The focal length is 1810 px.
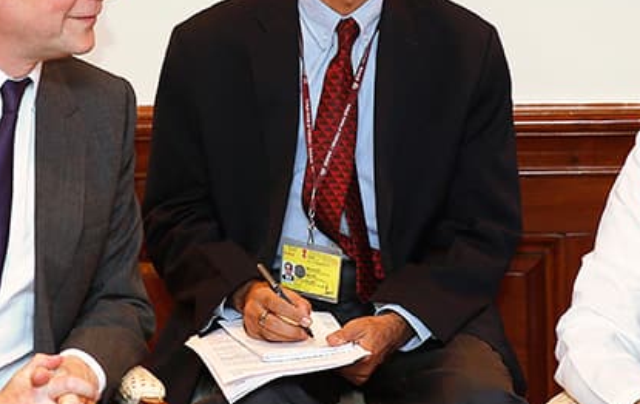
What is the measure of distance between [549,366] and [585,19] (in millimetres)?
900

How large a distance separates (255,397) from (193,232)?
1.73 ft

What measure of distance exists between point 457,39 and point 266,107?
465mm

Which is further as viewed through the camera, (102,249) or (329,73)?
(329,73)

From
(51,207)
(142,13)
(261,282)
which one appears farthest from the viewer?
(142,13)

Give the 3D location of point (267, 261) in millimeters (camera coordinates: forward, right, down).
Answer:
(4020, -116, 131)

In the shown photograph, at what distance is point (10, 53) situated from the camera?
3.23 metres

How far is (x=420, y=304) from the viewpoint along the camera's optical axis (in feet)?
12.7

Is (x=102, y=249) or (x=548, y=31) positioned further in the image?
(x=548, y=31)

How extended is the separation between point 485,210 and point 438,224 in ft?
0.36

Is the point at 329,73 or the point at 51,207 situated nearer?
the point at 51,207

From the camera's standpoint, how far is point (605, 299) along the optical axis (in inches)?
135

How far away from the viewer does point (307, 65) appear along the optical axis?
417 cm

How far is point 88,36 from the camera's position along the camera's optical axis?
3213 millimetres

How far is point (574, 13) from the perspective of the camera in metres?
4.62

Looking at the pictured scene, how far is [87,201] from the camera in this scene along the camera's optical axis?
10.8 feet

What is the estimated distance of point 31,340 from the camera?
3.28 m

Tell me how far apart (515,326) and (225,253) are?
1.04 meters

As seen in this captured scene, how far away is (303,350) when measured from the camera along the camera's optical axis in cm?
368

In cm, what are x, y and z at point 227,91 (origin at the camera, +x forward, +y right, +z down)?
(411, -21, -25)

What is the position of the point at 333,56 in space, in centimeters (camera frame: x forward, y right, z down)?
(415, 3, -33)

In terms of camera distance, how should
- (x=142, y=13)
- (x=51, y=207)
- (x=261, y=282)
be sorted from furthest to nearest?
1. (x=142, y=13)
2. (x=261, y=282)
3. (x=51, y=207)

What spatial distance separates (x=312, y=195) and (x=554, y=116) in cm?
82
